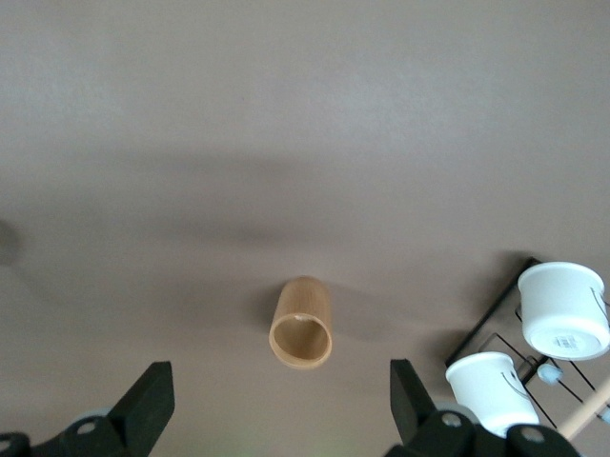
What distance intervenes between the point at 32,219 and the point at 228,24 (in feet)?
1.409

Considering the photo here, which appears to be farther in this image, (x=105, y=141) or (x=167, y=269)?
(x=167, y=269)

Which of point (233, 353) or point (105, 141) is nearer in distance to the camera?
point (105, 141)

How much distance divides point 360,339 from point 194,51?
1.640 feet

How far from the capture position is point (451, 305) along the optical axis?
586 millimetres

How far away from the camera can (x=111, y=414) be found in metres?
0.114

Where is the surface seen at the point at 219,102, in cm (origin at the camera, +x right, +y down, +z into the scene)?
(-12.3, -17.9, 51.5)

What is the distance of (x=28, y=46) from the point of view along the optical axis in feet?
1.658

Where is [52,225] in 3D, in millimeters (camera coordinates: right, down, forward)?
(-404, -8, 581)

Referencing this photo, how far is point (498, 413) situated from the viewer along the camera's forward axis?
1.483 feet

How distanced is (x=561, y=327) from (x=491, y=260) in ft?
0.492

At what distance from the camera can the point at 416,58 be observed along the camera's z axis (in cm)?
48.7

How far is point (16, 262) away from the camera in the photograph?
602 mm

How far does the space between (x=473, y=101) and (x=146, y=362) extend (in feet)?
2.187

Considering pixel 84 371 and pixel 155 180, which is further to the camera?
pixel 84 371

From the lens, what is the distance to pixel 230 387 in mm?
648

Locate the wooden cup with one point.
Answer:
(302,323)

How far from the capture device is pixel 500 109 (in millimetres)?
501
